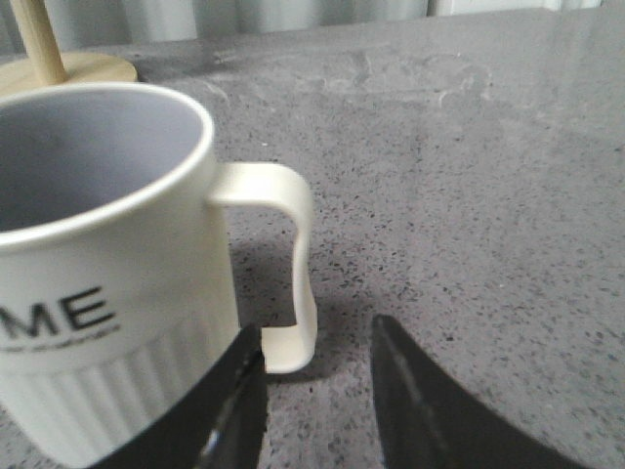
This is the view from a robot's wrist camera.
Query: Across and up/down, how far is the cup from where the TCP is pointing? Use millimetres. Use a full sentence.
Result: Along its own axes, the gripper should go toward the cup by 46 millimeters to the left and 15 millimeters up.
